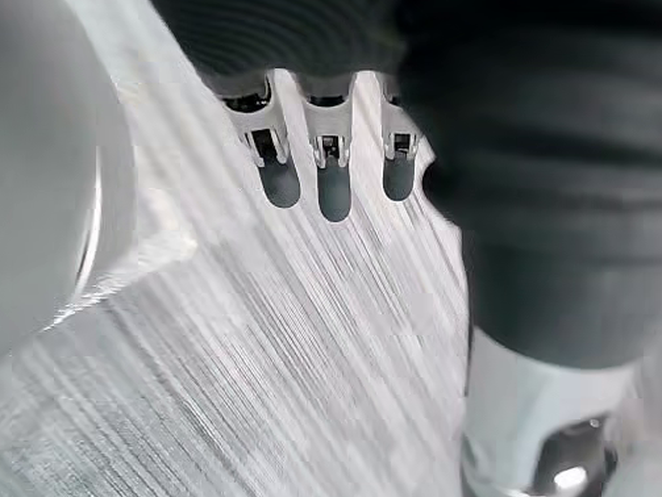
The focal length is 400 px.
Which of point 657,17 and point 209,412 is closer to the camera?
point 657,17

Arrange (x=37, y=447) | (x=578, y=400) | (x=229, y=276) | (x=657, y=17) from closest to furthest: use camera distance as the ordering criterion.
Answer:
(x=657, y=17)
(x=578, y=400)
(x=37, y=447)
(x=229, y=276)

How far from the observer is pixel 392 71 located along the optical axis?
2.87 inches

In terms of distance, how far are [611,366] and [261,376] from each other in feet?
1.950

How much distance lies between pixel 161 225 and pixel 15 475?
316mm

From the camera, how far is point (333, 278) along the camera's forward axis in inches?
27.44

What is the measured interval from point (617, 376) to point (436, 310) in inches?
30.91

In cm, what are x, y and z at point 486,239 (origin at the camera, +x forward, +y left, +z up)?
(5.9, -2.4, 0.1)

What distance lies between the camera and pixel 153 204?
0.532 metres

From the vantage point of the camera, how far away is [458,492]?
817 millimetres

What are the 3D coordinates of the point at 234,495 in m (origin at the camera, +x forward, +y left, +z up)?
(0.576, 0.138, -0.357)

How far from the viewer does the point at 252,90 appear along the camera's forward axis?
0.106 m

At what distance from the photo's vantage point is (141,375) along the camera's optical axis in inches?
20.46

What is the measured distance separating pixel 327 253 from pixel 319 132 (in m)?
0.545

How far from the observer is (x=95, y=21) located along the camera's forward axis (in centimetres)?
49.7

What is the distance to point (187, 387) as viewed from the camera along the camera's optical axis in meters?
0.548

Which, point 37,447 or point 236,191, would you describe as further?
point 236,191

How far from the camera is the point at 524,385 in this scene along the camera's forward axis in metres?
0.067

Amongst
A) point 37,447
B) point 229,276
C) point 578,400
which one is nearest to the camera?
point 578,400

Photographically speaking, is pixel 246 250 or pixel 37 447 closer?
pixel 37 447

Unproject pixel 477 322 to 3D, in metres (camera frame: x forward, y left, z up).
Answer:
(0.071, -0.027, -0.014)

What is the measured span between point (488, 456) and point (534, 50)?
7.4 centimetres

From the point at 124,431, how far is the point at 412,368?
501 mm
